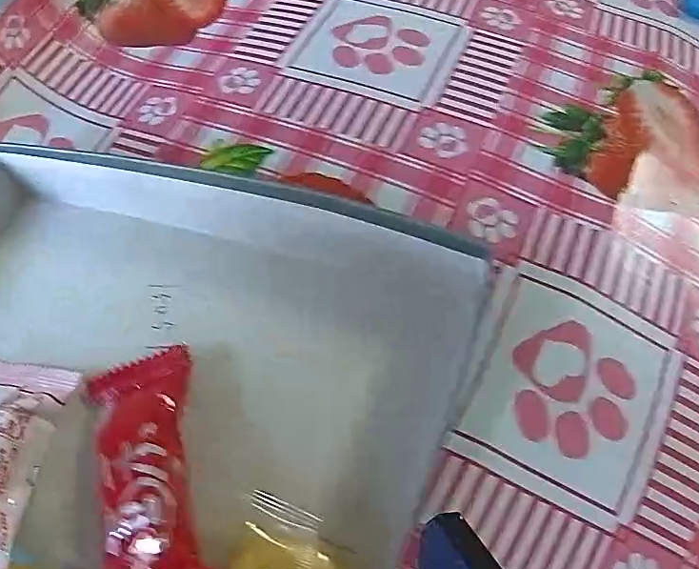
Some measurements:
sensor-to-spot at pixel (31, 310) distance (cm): 21
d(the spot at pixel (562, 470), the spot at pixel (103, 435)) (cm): 15
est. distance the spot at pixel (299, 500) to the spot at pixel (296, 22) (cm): 22
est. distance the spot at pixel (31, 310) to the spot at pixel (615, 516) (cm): 23
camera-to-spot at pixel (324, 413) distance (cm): 18
